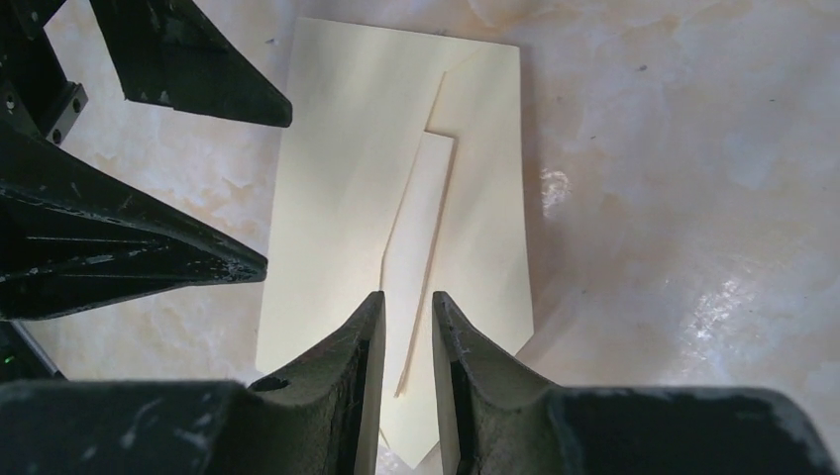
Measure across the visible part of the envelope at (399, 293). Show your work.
Physical size ≈ 21.7 cm
Edges: (382, 439), (430, 36)
Size in the image = √((430 − 382)² + (439 − 36)²) = 406 px
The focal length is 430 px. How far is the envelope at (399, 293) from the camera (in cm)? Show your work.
Distance from the camera = focal length × physical size ÷ size in the image = 430 × 21.7 ÷ 406 = 23.0 cm
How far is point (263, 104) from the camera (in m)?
0.206
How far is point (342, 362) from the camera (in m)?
0.085
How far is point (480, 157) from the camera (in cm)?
19.4
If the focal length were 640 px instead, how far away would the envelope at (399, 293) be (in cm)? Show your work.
Distance from the camera = focal length × physical size ÷ size in the image = 640 × 21.7 ÷ 406 = 34.2 cm
